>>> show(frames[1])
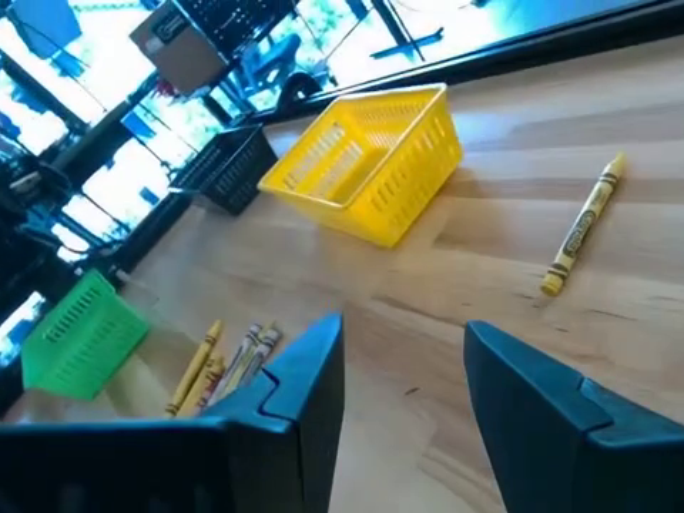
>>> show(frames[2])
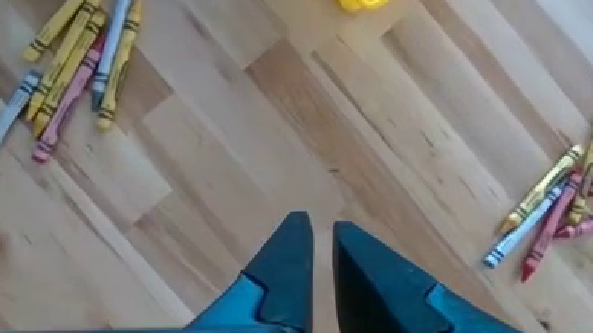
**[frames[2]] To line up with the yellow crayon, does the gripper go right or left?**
left

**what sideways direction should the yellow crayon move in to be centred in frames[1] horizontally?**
left

